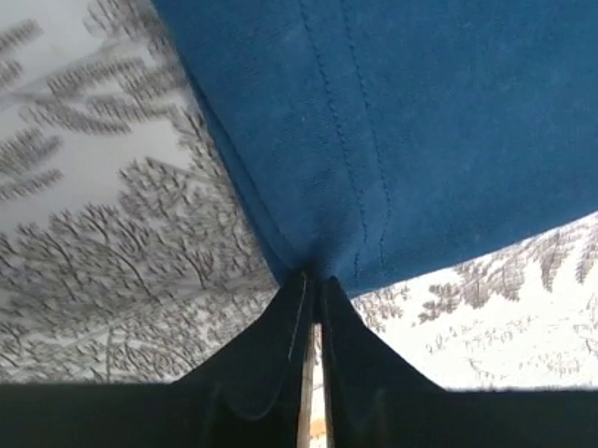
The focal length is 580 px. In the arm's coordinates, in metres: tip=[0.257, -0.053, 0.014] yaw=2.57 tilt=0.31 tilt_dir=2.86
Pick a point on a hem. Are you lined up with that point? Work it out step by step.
Hem: at (316, 254)
Spot straight below the gripper: (309, 273)
Offset right in the image ≈ 0.000 m
Offset up in the image ≈ 0.011 m
Image right, in the arm's axes = (cos(yaw), sin(yaw)) = (cos(2.57), sin(2.57)) = (-0.841, 0.541)
Image up, in the arm's axes = (-sin(yaw), cos(yaw)) = (-0.541, -0.841)
Move = offset right × image right + offset up × image up = 0.000 × (-0.841, 0.541) + 0.011 × (-0.541, -0.841) = (-0.006, -0.009) m
New position = tip + move = (0.257, -0.053) + (-0.006, -0.009) = (0.251, -0.062) m
Distance to move = √((-0.006)² + (-0.009)²) = 0.011 m
Lined up (within 0.02 m)? 0.011 < 0.02, so yes
